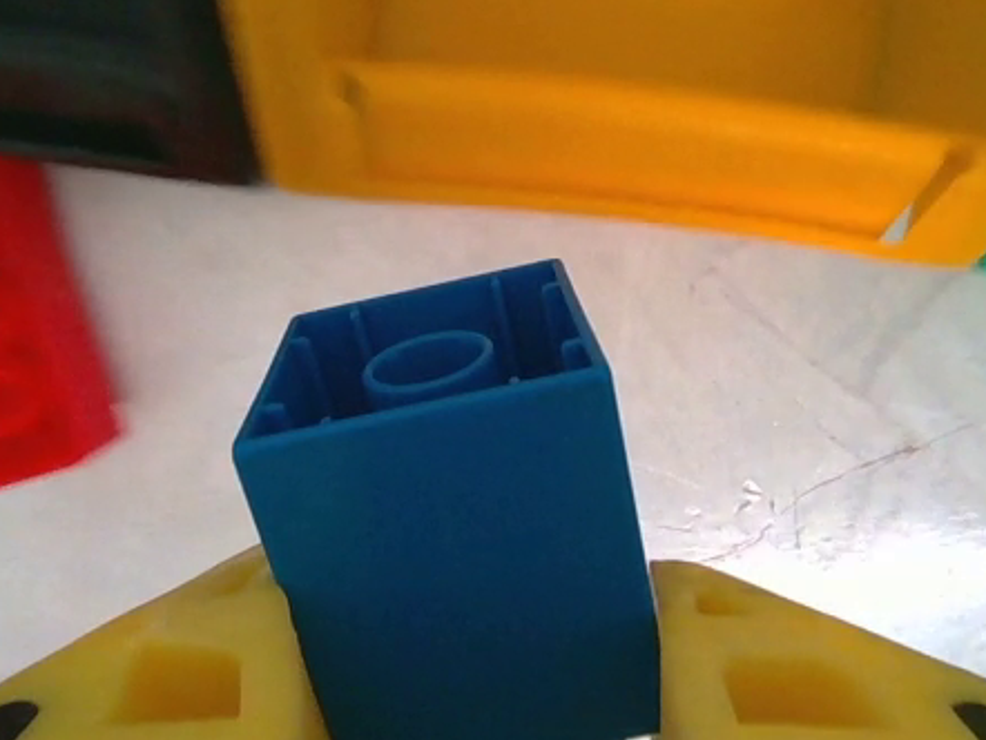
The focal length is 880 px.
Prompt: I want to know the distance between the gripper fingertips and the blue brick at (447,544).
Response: 0.9 in

